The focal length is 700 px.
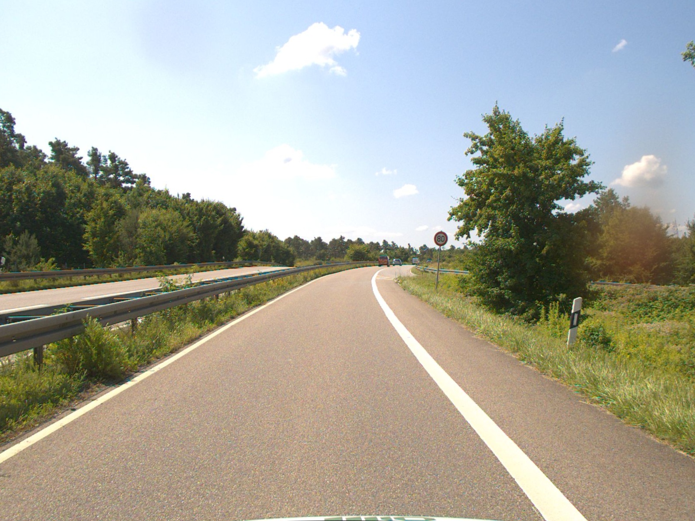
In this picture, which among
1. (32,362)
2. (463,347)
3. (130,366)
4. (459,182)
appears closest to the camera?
(32,362)

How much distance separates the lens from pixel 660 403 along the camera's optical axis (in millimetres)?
6764

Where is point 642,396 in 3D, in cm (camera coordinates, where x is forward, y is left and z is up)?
(709, -297, -131)

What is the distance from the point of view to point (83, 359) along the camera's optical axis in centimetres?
866

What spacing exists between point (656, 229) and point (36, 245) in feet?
179

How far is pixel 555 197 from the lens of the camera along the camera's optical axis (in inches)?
808

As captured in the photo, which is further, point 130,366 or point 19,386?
point 130,366

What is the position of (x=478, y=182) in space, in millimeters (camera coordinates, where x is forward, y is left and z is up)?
(22795, -4255, 2433)

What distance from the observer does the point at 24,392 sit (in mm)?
6979

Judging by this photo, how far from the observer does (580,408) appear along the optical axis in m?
7.37

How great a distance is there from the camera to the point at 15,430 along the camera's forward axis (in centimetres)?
599

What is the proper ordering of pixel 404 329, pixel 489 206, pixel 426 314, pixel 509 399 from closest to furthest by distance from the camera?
pixel 509 399 → pixel 404 329 → pixel 426 314 → pixel 489 206

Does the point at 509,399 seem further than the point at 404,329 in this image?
No

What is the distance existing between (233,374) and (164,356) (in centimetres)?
197

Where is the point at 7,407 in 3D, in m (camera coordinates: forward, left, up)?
(6.19, 3.01, -1.24)

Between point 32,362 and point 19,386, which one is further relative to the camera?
point 32,362

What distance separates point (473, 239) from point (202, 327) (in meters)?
11.9

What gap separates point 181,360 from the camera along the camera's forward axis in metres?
10.3

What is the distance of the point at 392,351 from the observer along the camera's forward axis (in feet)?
37.9

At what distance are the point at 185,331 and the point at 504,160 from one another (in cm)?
1219

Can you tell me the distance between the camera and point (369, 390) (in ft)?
26.7

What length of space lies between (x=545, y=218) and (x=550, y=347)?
10.9 metres

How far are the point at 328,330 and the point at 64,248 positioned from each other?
187ft
